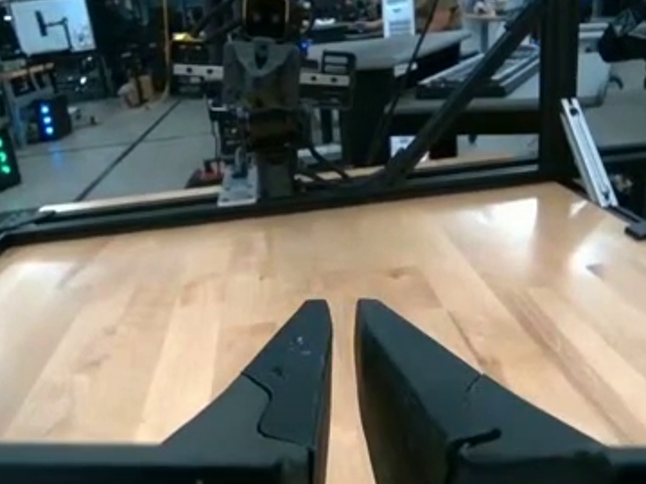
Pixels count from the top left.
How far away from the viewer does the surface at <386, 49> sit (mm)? 1258 millimetres
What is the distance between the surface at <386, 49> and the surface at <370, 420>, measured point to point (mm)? 1254 millimetres
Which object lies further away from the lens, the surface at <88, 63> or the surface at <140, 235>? the surface at <88, 63>
